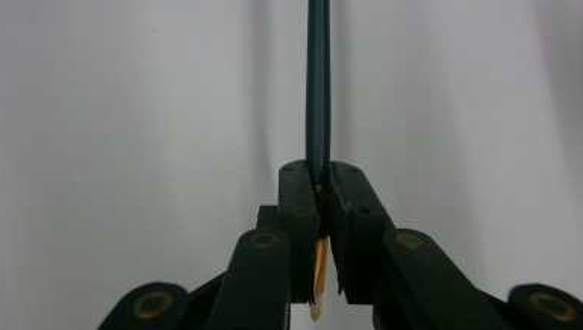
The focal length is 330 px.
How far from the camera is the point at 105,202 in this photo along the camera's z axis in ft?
0.468

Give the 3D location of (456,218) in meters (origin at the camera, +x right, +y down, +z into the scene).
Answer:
(0.077, 0.025, 0.153)

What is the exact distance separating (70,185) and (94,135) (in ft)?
0.079

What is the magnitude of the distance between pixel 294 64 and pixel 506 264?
136 millimetres

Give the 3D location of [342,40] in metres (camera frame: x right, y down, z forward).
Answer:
(0.024, -0.058, 0.153)

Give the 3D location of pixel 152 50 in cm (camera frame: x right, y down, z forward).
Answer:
(-6.2, -5.1, 14.7)

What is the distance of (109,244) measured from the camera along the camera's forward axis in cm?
14.2

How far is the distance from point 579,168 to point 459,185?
6.1 centimetres

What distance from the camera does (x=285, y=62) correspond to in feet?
0.495

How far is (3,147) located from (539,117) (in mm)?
245

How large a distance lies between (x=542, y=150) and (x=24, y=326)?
247mm

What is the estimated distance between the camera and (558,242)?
0.156 m

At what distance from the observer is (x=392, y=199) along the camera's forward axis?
5.96 inches

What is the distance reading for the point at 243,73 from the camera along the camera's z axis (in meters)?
0.149

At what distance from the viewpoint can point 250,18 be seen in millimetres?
151

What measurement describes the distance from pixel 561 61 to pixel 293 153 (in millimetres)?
139

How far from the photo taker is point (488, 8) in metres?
0.159

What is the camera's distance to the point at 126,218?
5.63 inches
